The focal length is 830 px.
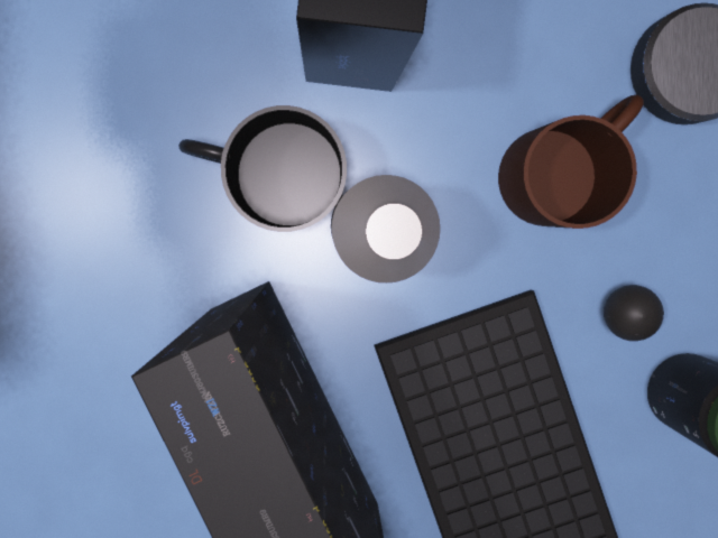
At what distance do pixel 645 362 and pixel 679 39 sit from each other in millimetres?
245

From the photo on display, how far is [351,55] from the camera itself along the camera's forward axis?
0.509 m

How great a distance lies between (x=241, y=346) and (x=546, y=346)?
325 mm

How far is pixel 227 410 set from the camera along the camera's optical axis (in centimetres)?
37.9

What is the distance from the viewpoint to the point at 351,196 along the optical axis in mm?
498

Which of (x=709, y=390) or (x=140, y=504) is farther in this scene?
(x=140, y=504)

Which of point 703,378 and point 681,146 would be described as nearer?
point 703,378

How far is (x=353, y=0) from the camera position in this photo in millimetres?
426

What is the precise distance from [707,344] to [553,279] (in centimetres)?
13.1

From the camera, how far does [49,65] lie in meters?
0.626

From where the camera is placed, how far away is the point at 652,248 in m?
0.654

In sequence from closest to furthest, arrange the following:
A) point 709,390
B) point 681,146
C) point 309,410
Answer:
1. point 309,410
2. point 709,390
3. point 681,146

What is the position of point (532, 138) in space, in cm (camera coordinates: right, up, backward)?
(11.8, 9.0, -57.3)

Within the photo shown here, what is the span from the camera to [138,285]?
2.099 ft

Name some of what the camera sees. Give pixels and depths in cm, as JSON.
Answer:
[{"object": "mug", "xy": [279, 167], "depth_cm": 63.4}, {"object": "box", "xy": [256, 428], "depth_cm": 38.0}, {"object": "ball", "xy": [633, 313], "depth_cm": 61.5}]

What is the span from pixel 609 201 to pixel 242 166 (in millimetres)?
271

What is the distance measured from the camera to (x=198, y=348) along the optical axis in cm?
37.7

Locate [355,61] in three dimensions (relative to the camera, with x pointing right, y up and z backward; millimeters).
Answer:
(-3, 132, -526)
